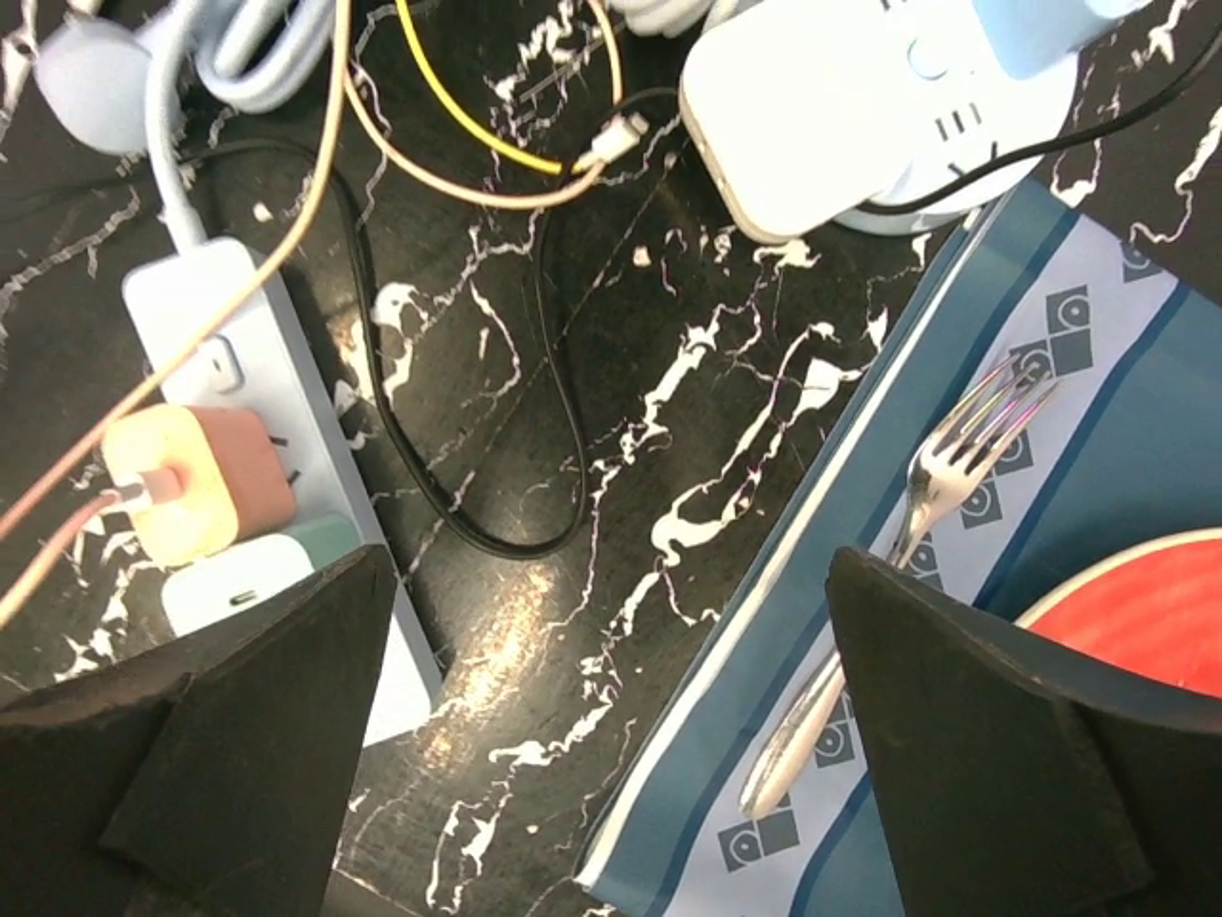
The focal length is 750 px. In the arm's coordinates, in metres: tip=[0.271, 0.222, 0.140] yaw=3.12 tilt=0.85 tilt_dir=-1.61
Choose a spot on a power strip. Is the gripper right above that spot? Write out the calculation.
Power strip: at (220, 354)
Where the gripper would land: (608, 512)
Error right in the picture ~ -0.124 m
Error up in the picture ~ 0.054 m
Picture right, in the arm's axes = (cos(yaw), sin(yaw)) = (cos(3.12), sin(3.12)) = (-1.000, 0.022)
Picture up, in the arm's axes = (-sin(yaw), cos(yaw)) = (-0.022, -1.000)
Move = error right * picture right + error up * picture up = -0.124 * (-1.000, 0.022) + 0.054 * (-0.022, -1.000) = (0.123, -0.057) m
New position = tip + move = (0.271, 0.222) + (0.123, -0.057) = (0.394, 0.165) m
Length of the move = sqrt(0.123**2 + (-0.057)**2) = 0.136 m
Lined up (within 0.02 m)? 0.136 >= 0.02, so no
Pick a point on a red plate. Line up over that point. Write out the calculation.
Red plate: at (1146, 593)
Where the gripper would land: (608, 512)
Error right in the picture ~ 0.191 m
Error up in the picture ~ -0.030 m
Picture right, in the arm's axes = (cos(yaw), sin(yaw)) = (cos(3.12), sin(3.12)) = (-1.000, 0.022)
Picture up, in the arm's axes = (-sin(yaw), cos(yaw)) = (-0.022, -1.000)
Move = error right * picture right + error up * picture up = 0.191 * (-1.000, 0.022) + (-0.030) * (-0.022, -1.000) = (-0.190, 0.034) m
New position = tip + move = (0.271, 0.222) + (-0.190, 0.034) = (0.081, 0.256) m
Length of the move = sqrt((-0.190)**2 + 0.034**2) = 0.193 m
Lined up to begin with (within 0.02 m)? 0.193 >= 0.02, so no
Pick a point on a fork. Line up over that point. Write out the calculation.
Fork: at (917, 535)
Where the gripper would land: (608, 512)
Error right in the picture ~ 0.114 m
Error up in the picture ~ -0.010 m
Picture right, in the arm's axes = (cos(yaw), sin(yaw)) = (cos(3.12), sin(3.12)) = (-1.000, 0.022)
Picture up, in the arm's axes = (-sin(yaw), cos(yaw)) = (-0.022, -1.000)
Move = error right * picture right + error up * picture up = 0.114 * (-1.000, 0.022) + (-0.010) * (-0.022, -1.000) = (-0.114, 0.013) m
New position = tip + move = (0.271, 0.222) + (-0.114, 0.013) = (0.157, 0.235) m
Length of the move = sqrt((-0.114)**2 + 0.013**2) = 0.115 m
Lined up to begin with (within 0.02 m)? 0.115 >= 0.02, so no
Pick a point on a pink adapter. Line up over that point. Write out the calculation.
Pink adapter: at (191, 501)
Where the gripper would land: (608, 512)
Error right in the picture ~ -0.113 m
Error up in the picture ~ 0.010 m
Picture right, in the arm's axes = (cos(yaw), sin(yaw)) = (cos(3.12), sin(3.12)) = (-1.000, 0.022)
Picture up, in the arm's axes = (-sin(yaw), cos(yaw)) = (-0.022, -1.000)
Move = error right * picture right + error up * picture up = -0.113 * (-1.000, 0.022) + 0.010 * (-0.022, -1.000) = (0.113, -0.012) m
New position = tip + move = (0.271, 0.222) + (0.113, -0.012) = (0.384, 0.210) m
Length of the move = sqrt(0.113**2 + (-0.012)**2) = 0.114 m
Lined up to begin with (within 0.02 m)? 0.114 >= 0.02, so no
